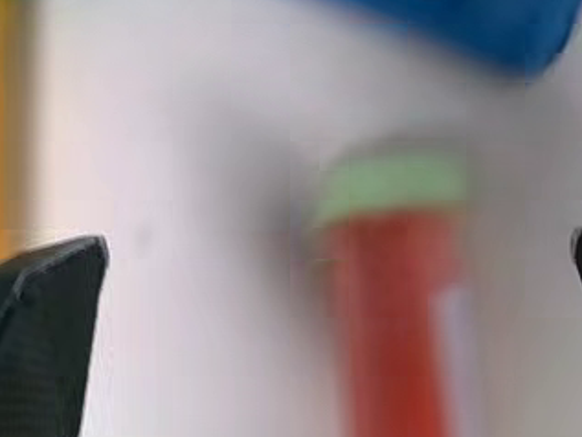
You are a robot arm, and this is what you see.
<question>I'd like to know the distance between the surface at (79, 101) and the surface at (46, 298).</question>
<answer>roughly 108 mm</answer>
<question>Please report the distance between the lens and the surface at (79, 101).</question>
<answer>It's roughly 178 mm from the lens.</answer>
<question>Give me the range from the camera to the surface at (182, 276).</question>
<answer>172 mm, roughly.</answer>
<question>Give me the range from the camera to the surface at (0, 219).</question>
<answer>About 171 mm.</answer>
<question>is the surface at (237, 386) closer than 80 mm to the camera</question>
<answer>no</answer>
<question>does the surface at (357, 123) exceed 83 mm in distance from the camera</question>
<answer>yes</answer>
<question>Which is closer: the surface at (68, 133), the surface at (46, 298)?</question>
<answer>The surface at (46, 298) is closer.</answer>
